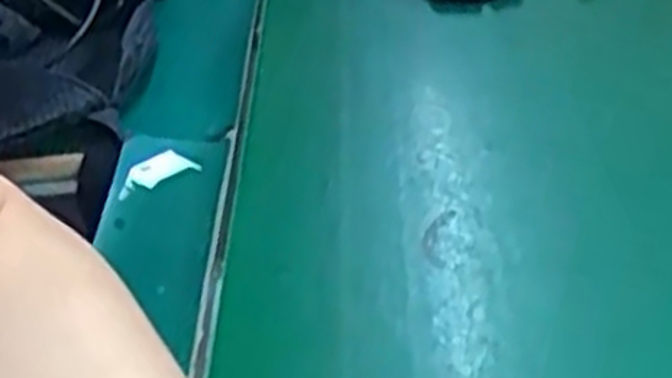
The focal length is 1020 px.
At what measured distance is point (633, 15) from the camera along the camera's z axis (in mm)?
645

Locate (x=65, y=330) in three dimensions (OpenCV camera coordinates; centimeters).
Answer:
(-8.1, 4.2, 32.4)

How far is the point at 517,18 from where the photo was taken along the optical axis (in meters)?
0.638

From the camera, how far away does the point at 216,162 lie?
507 millimetres

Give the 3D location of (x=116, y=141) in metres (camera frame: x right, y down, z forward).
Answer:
(-0.108, -0.025, 0.520)

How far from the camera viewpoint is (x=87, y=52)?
1.990 ft

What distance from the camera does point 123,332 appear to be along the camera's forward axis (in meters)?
0.334

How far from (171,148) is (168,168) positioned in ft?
0.051

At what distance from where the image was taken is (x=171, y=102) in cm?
56.8

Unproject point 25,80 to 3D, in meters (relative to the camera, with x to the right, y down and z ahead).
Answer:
(-0.159, -0.057, 0.540)

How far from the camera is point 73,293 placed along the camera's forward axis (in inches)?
13.34

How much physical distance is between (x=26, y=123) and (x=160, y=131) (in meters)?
0.070

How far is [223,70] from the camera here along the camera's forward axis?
0.594 metres

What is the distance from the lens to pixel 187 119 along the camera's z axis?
54.4 cm
